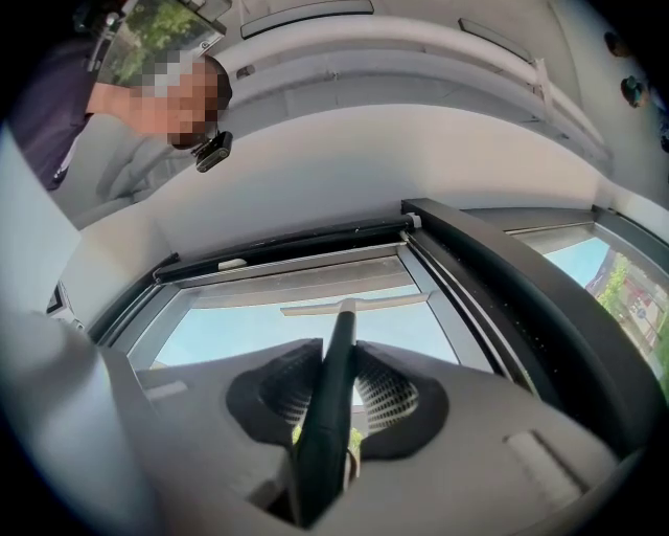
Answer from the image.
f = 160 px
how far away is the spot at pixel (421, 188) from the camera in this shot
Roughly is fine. Looks like 32cm.
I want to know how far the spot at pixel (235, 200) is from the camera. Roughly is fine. Its depth is about 35cm.
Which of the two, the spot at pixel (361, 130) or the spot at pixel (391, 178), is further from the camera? The spot at pixel (391, 178), by depth.
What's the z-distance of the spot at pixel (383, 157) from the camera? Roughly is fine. The camera is 30cm from the spot at pixel (383, 157).
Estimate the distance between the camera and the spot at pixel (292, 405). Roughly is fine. Close to 7cm.
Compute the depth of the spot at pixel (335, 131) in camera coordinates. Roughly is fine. Looks like 27cm.
